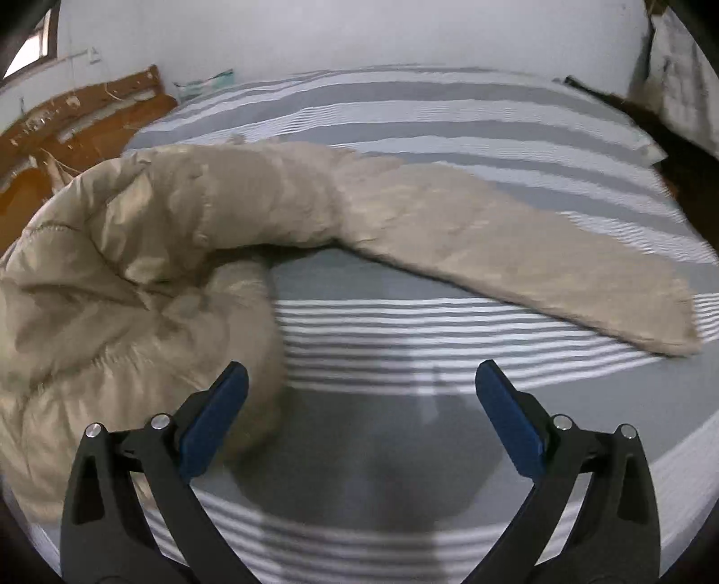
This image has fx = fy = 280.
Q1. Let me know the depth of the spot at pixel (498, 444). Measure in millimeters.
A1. around 136 mm

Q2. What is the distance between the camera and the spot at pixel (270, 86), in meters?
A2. around 0.879 m

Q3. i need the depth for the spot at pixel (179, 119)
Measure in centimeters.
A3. around 85.9 cm

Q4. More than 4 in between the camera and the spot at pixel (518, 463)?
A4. no

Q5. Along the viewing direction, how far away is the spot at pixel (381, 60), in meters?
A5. around 1.066 m

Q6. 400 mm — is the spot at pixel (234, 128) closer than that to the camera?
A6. no

